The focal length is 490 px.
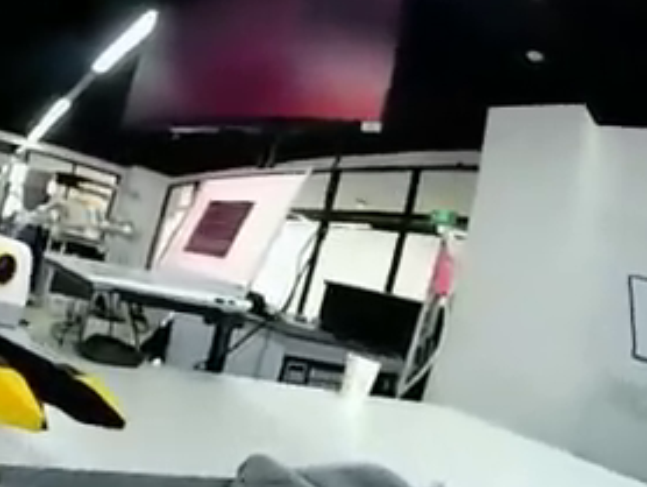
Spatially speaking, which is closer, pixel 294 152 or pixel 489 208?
pixel 489 208

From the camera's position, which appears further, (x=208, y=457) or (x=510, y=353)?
(x=510, y=353)

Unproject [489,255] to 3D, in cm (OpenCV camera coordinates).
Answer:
(101.9, 4.0, 290.3)

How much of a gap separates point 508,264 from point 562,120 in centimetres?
100.8

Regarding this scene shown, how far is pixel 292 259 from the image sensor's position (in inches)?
196.45

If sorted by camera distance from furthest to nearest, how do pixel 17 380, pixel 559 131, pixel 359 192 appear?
1. pixel 359 192
2. pixel 559 131
3. pixel 17 380

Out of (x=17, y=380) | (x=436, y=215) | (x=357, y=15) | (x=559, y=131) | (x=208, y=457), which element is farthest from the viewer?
(x=436, y=215)

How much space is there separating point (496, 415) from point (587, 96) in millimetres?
2065

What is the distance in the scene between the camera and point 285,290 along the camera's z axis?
4.883m

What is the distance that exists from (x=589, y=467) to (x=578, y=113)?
2.493 metres

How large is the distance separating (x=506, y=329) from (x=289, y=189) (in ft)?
7.398

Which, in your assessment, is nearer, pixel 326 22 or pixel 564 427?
pixel 326 22

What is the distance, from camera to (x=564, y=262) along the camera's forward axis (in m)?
2.592

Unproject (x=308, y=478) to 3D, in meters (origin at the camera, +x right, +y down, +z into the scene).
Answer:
(-0.008, 0.181, 0.352)

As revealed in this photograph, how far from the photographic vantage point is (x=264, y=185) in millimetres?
871

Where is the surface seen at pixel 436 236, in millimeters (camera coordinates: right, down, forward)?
(915, -76, 3938)

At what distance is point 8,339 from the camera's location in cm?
28.3

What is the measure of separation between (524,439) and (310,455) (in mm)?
798

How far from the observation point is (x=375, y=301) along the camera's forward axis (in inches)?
140.53

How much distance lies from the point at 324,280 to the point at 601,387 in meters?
2.719

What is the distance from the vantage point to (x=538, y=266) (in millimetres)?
2683

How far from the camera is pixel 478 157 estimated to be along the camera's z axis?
3.938m

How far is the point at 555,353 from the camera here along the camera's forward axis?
2.474 metres
